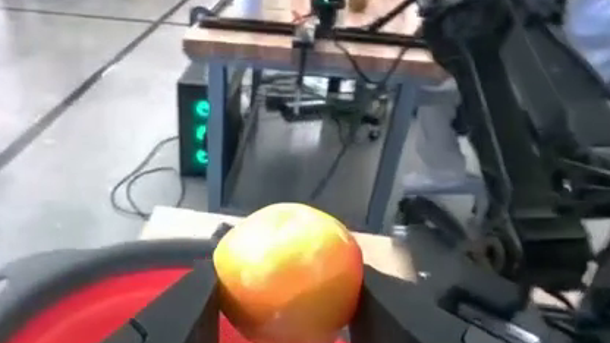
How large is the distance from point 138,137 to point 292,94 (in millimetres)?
852

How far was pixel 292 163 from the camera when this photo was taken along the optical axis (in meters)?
2.332

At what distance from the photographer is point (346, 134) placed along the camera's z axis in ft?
8.810

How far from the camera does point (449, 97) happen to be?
6.096ft

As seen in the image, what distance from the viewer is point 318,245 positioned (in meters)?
0.093

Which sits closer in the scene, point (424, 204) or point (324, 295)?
point (324, 295)

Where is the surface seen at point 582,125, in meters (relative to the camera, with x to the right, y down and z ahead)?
(0.204, -0.033, 0.383)

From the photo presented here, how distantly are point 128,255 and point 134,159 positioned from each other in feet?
7.143

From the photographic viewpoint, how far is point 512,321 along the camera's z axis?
11.80 inches

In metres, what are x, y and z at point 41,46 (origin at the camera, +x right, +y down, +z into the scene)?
(-2.033, -0.975, 3.512)

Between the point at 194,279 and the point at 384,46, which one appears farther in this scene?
the point at 384,46

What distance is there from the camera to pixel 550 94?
411mm

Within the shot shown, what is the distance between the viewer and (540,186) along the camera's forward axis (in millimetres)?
429

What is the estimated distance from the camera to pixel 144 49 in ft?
11.970

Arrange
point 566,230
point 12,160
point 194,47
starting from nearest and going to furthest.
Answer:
point 566,230 → point 194,47 → point 12,160

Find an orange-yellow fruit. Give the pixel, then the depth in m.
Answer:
[288,279], 0.090 m

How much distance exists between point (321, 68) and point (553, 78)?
1025 millimetres
